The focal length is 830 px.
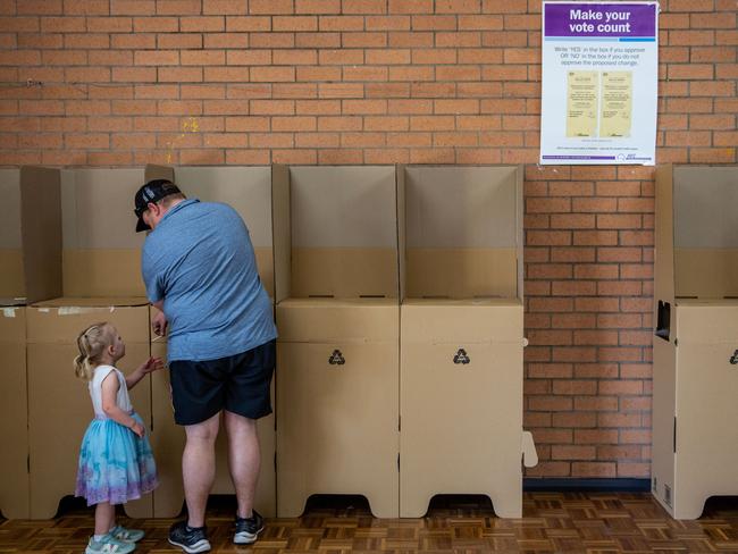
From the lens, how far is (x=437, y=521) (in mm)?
3402

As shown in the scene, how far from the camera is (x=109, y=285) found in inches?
147

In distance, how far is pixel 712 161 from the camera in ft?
12.3

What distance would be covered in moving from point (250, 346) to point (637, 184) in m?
1.92

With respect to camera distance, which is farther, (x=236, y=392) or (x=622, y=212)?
(x=622, y=212)

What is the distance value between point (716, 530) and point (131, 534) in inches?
90.9

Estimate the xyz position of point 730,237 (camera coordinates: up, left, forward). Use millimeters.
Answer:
(173, -1598, 3648)

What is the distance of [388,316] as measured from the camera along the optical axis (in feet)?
11.0

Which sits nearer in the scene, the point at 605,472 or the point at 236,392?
the point at 236,392

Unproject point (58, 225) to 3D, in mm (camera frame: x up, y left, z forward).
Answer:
(232, 1395, 3709)

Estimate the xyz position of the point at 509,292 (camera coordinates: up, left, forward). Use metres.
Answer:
(-0.07, -0.62, 3.65)

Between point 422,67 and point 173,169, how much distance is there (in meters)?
1.22

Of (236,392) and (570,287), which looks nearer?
(236,392)

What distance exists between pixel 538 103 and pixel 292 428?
1.81 m

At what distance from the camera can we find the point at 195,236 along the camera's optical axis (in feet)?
9.66

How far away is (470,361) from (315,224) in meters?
0.95

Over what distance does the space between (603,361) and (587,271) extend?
0.42 metres

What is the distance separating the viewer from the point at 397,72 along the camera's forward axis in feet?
12.3

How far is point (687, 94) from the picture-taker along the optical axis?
374 centimetres

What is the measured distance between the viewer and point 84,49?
378 cm

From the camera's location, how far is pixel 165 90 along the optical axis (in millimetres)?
3783
